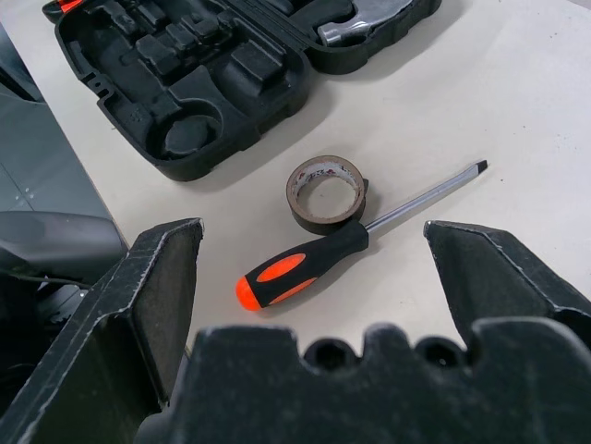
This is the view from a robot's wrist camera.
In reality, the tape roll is 1.9 inches wide.
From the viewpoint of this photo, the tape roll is 9.6 inches away.
